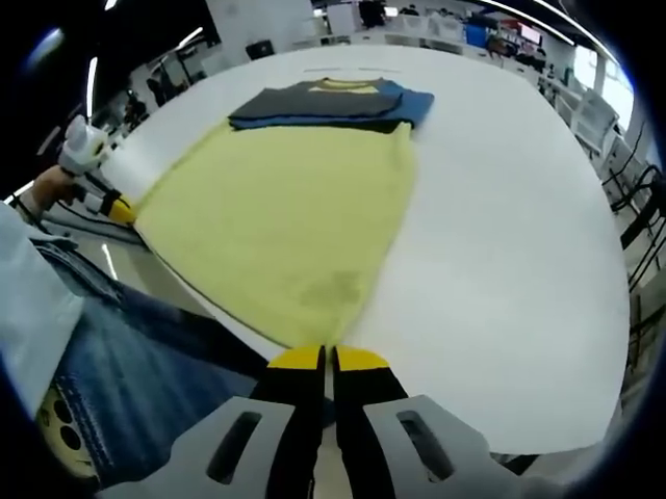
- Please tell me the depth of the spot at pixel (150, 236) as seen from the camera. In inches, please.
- around 8.1 inches
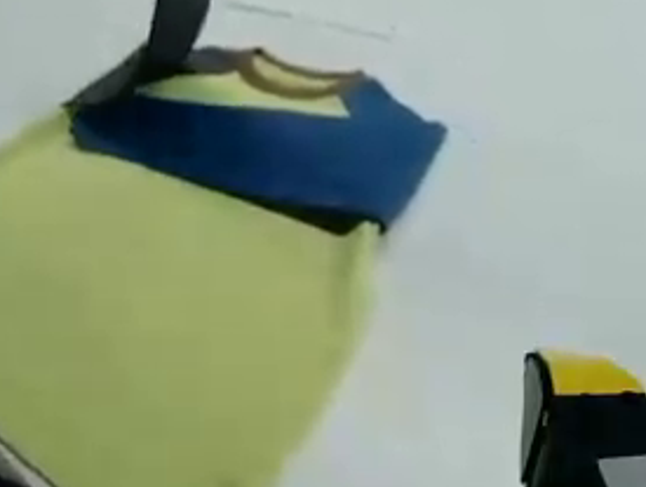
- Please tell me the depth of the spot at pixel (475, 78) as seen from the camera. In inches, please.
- around 20.0 inches
